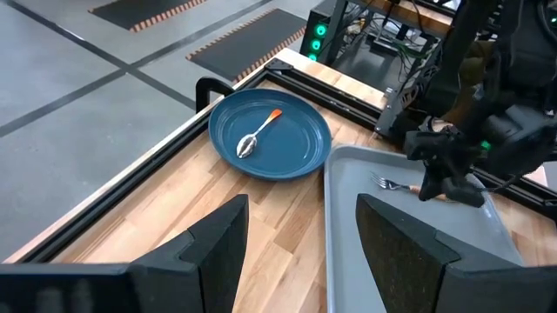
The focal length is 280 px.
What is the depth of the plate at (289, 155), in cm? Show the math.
Actual span ≈ 25.0 cm
Edge pixels: (216, 107), (324, 161)
Span in the image = √((324 − 216)² + (161 − 107)²) = 121 px
Depth = focal length × actual span / span in the image = 280 × 25.0 / 121 = 57.9 cm
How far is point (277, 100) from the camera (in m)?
0.654
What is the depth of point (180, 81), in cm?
208.7
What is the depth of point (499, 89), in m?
0.366
